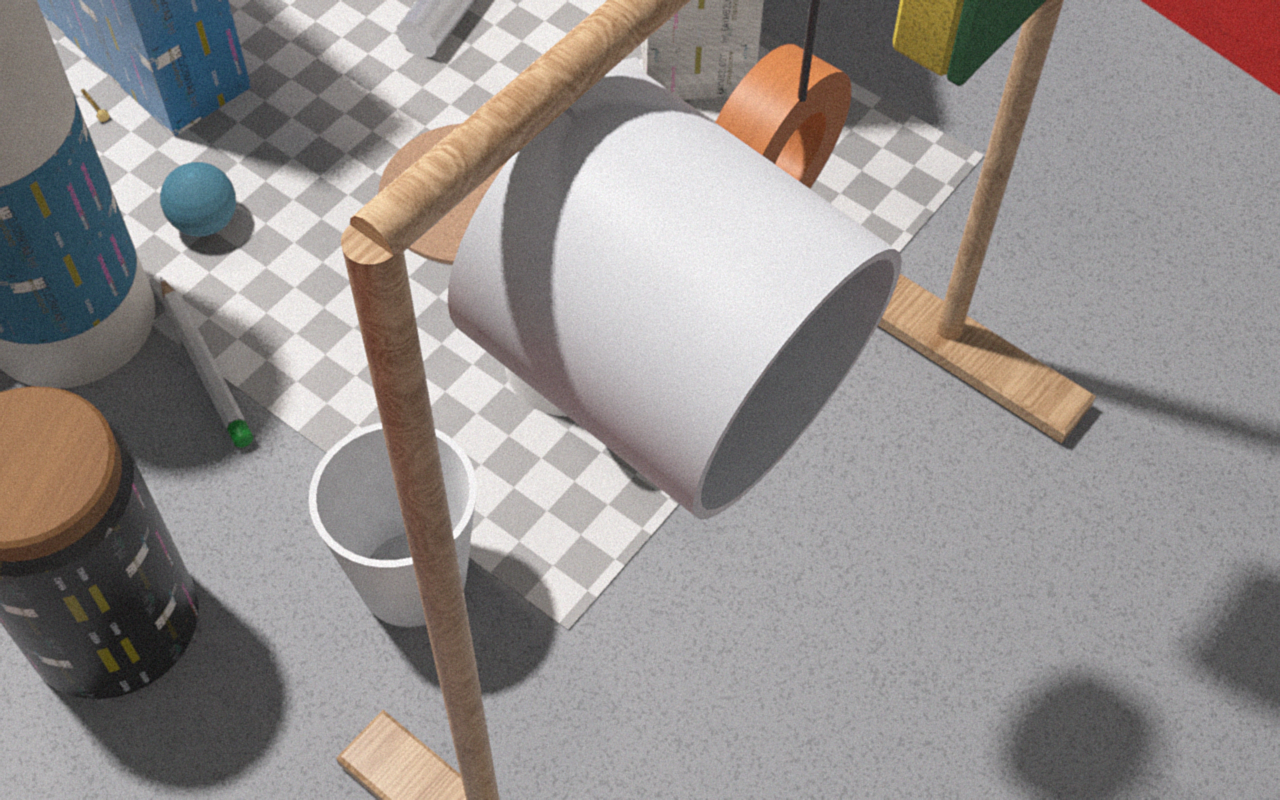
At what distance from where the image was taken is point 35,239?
76.0 centimetres

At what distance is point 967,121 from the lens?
3.155ft

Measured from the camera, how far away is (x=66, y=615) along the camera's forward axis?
0.687 meters

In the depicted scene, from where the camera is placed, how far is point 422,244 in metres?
0.902

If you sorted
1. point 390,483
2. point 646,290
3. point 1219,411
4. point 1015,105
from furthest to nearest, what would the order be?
1. point 1219,411
2. point 390,483
3. point 1015,105
4. point 646,290

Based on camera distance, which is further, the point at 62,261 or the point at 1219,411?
the point at 1219,411

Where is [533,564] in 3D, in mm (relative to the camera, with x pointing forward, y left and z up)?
(804, 51, -79)

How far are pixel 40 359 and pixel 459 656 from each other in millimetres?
395

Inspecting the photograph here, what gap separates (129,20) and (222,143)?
0.092m

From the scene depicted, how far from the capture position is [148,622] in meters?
0.728

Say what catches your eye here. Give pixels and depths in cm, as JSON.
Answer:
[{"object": "pencil", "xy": [206, 366], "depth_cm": 85.2}, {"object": "mug", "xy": [669, 289], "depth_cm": 37.8}]

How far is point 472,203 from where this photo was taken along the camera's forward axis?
0.918 metres

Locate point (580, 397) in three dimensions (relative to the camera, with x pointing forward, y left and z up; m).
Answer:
(0.399, 0.014, 0.001)

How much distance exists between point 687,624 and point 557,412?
0.433ft

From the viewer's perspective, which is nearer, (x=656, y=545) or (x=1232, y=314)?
(x=656, y=545)

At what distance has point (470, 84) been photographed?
970 mm

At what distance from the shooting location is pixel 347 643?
0.782 m

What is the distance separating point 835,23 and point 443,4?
9.20 inches
